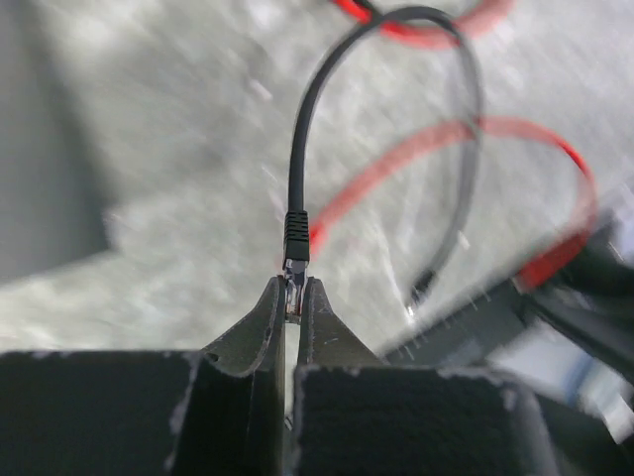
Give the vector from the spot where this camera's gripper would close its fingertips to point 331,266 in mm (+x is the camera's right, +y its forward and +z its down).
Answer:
(18, 151, 2)

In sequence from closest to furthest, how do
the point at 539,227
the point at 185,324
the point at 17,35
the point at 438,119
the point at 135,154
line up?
the point at 17,35 < the point at 135,154 < the point at 185,324 < the point at 438,119 < the point at 539,227

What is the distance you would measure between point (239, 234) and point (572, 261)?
43.4 centimetres

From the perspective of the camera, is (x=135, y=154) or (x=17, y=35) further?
(x=135, y=154)

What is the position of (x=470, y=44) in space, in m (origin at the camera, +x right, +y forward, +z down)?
(0.117, 0.292, -0.149)

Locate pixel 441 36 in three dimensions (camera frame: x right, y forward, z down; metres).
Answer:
(0.090, 0.275, -0.146)

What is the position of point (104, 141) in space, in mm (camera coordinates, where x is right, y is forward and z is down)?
(-107, 195, -50)

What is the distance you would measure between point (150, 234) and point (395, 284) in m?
0.212

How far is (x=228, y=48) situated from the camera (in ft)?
0.684

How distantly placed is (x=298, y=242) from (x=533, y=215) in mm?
370

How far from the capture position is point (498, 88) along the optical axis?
0.325 meters

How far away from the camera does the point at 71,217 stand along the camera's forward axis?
0.199m

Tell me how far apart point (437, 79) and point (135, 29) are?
20.7 centimetres

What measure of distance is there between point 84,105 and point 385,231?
0.727 feet

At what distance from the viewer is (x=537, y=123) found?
0.368 metres

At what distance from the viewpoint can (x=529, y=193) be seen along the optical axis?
0.404m

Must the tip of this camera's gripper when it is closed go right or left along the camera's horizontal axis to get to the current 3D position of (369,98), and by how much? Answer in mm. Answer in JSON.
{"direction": "right", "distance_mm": 42}

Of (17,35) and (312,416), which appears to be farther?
(17,35)

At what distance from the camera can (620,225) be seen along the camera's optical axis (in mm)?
530

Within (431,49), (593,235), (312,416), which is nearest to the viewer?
(312,416)

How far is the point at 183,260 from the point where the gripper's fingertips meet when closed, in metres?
0.117

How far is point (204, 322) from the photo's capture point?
0.859ft

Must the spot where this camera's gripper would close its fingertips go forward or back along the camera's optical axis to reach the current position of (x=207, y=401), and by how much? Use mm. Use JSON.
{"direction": "back", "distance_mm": 108}

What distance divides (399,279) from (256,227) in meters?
0.152

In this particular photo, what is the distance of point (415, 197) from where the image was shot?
32.0 cm

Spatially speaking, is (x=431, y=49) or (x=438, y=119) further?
(x=438, y=119)

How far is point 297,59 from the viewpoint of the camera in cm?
23.0
